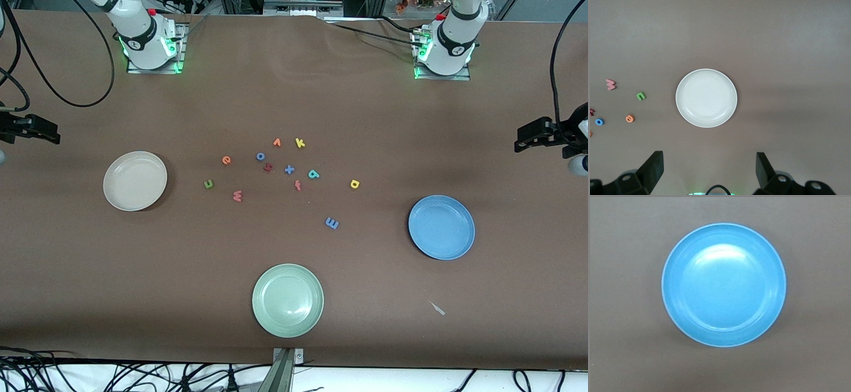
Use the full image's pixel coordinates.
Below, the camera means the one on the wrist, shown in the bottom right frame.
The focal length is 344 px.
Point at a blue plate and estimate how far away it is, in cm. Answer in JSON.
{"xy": [724, 285], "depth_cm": 56.7}
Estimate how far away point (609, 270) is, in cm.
55.8
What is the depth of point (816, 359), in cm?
61.0
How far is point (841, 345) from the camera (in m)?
0.607
